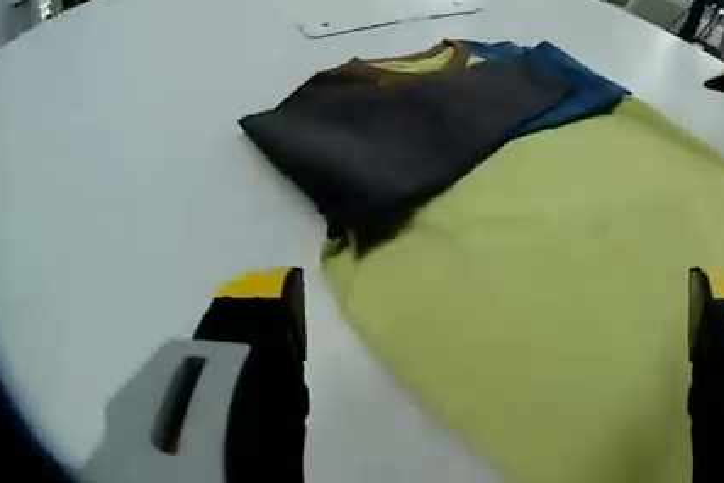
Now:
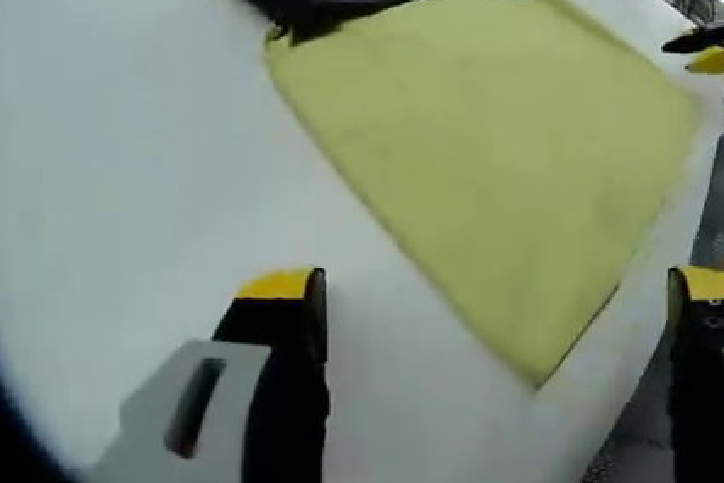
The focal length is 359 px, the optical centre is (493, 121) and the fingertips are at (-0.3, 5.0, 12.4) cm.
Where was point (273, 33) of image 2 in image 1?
[331, 246]
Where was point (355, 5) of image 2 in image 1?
[423, 192]
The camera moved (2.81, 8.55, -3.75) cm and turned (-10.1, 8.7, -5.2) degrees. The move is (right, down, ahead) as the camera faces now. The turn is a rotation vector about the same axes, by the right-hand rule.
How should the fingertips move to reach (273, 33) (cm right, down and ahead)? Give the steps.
In image 1: (331, 246)
Lens distortion: too large to triangulate
Depth ≈ 20.0 cm
Right of the camera ≈ -14.5 cm
Down from the camera ≈ -5.9 cm
Offset = (right, down, depth) − fingertips = (-14.5, -5.9, 20.0) − (-0.3, 5.0, 12.4) = (-14.2, -10.9, 7.6) cm
Would the fingertips close on that exact spot? no
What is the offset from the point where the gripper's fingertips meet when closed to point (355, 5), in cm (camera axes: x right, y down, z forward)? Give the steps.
In image 1: (423, 192)
Lens distortion: too large to triangulate
Depth ≈ 24.4 cm
Right of the camera ≈ -10.3 cm
Down from the camera ≈ -8.7 cm
Offset = (right, down, depth) − fingertips = (-10.3, -8.7, 24.4) − (-0.3, 5.0, 12.4) = (-10.0, -13.7, 12.0) cm
Would the fingertips close on that exact spot? no
